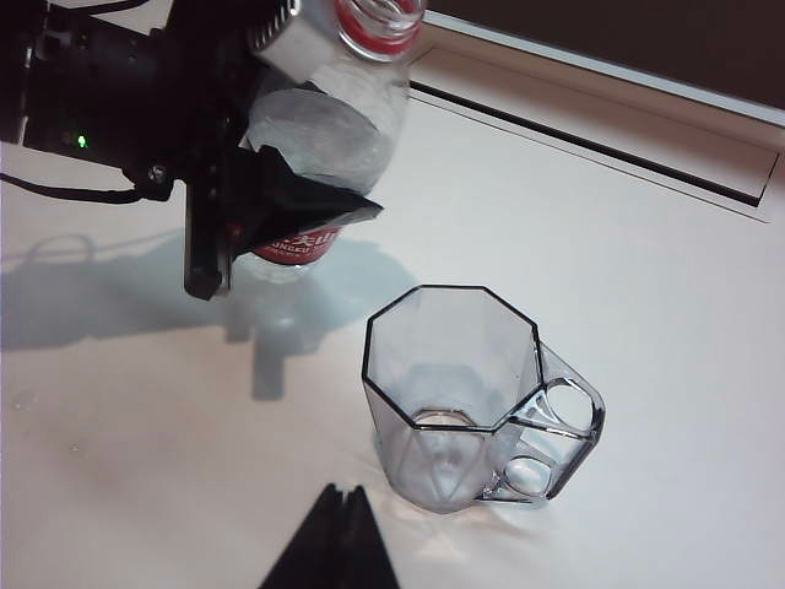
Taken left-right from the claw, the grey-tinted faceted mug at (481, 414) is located 5.3 cm right.
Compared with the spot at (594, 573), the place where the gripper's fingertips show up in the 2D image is higher.
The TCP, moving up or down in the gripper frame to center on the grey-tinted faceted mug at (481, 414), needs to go 14.7 cm down.
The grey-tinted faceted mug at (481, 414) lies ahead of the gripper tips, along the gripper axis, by 17.8 cm.
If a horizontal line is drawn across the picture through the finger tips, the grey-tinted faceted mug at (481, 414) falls above it.
